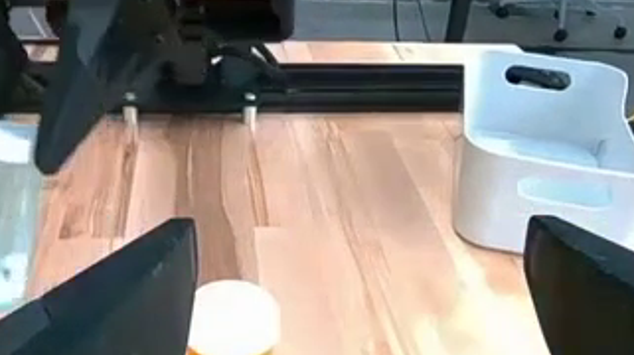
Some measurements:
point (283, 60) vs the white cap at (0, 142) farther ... point (283, 60)
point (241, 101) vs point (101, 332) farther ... point (241, 101)
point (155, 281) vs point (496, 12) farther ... point (496, 12)
